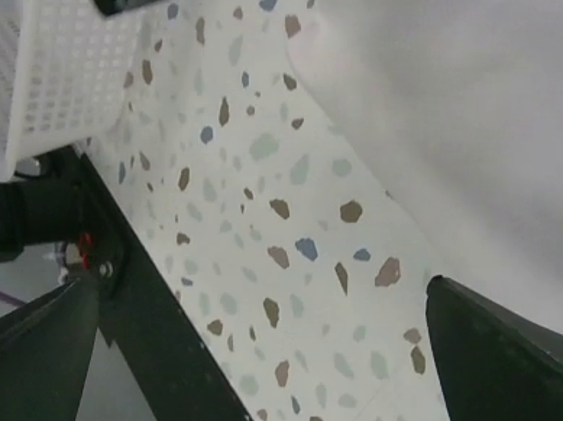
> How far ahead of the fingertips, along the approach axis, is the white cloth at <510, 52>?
12.2 centimetres.
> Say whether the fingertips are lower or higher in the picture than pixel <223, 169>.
Lower.
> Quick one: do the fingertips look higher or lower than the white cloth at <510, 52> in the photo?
Lower.
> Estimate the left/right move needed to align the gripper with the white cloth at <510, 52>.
10.2 centimetres right.
